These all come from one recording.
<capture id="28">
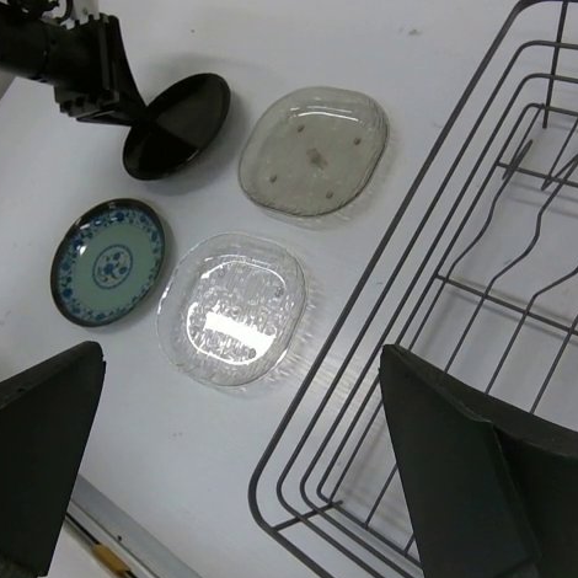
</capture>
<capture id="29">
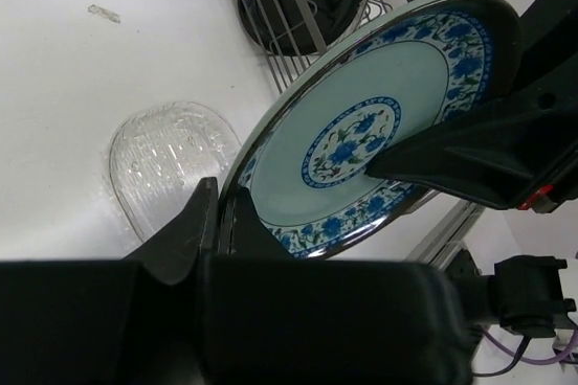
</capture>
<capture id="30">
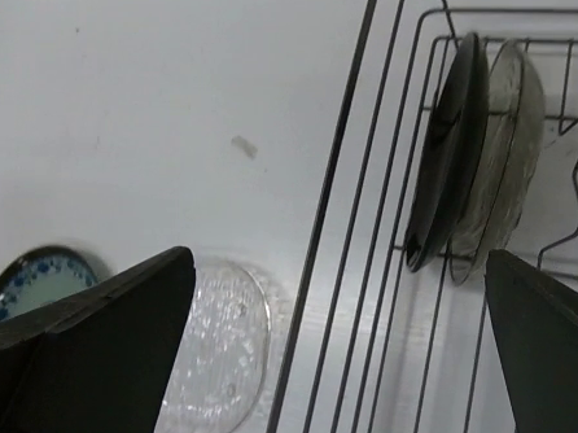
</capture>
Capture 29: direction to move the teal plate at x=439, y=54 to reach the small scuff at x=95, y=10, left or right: left
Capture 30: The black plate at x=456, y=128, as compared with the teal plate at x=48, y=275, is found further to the right in the image.
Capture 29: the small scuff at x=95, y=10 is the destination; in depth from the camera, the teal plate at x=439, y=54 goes farther
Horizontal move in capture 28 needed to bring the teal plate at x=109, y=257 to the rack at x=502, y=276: right.
